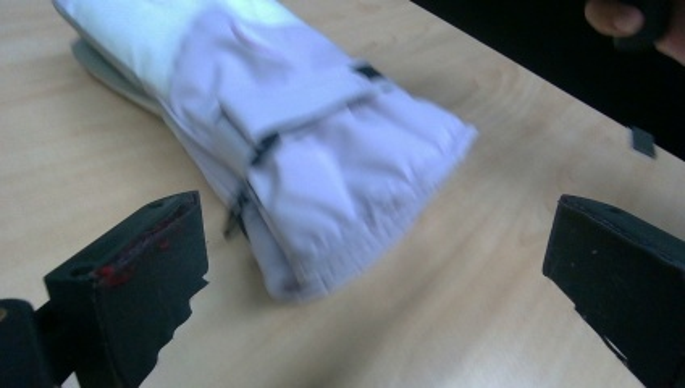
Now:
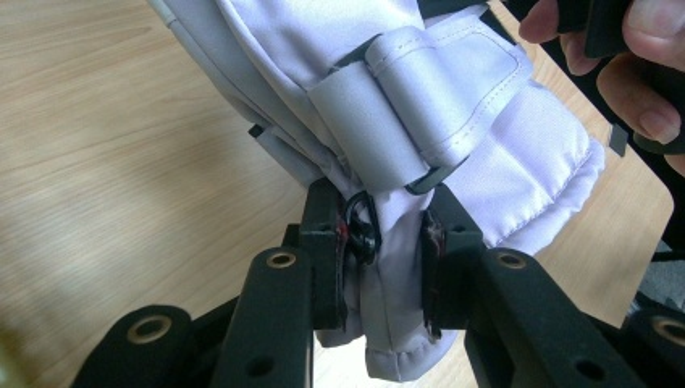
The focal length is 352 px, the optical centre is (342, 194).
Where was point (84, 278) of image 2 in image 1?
out of view
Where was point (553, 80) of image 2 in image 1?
[543, 96]
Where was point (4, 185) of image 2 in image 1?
out of view
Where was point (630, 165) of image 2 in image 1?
[670, 167]
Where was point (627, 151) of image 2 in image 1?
[658, 152]
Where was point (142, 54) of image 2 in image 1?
[63, 92]
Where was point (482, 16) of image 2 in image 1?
moved
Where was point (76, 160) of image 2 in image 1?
out of view
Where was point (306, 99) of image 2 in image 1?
moved
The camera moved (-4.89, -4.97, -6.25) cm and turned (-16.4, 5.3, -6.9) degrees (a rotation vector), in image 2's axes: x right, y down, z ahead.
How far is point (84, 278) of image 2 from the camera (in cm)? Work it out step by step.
Same point in image 1: out of view, so can't triangulate
Depth ≈ 18.0 cm
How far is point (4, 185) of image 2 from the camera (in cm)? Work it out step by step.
Same point in image 1: out of view, so can't triangulate
Depth ≈ 18.3 cm
